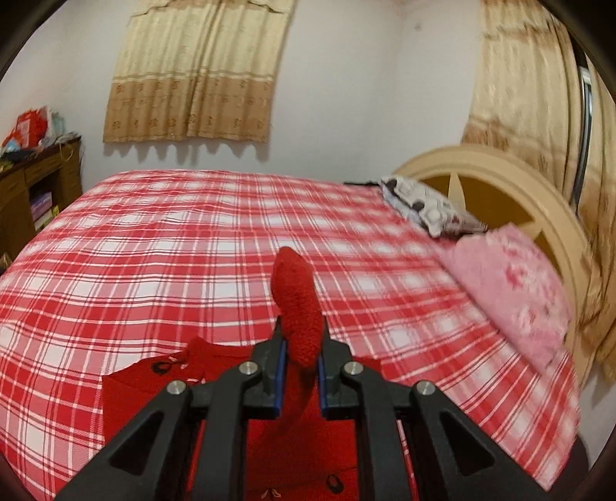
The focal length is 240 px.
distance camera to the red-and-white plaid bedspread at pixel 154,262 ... 44.8 cm
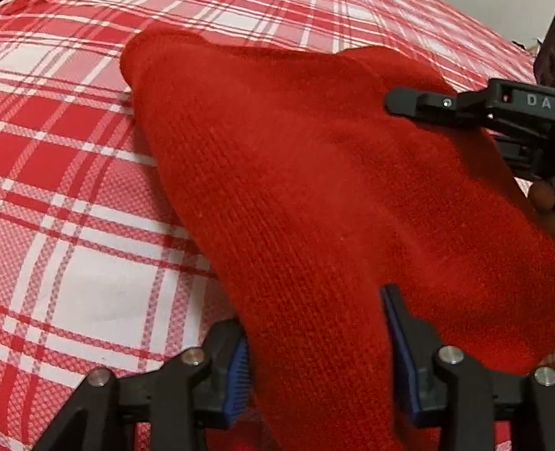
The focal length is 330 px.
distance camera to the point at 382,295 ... 10.1 cm
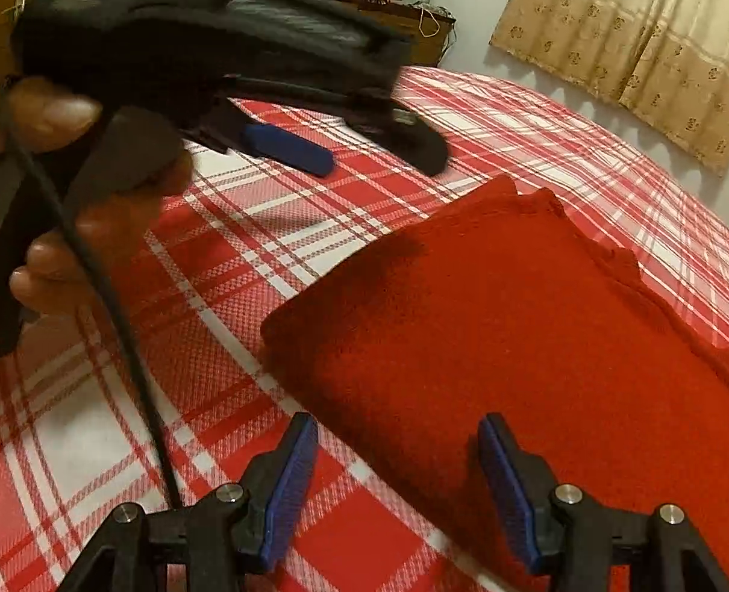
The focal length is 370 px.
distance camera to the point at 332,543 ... 9.4 cm
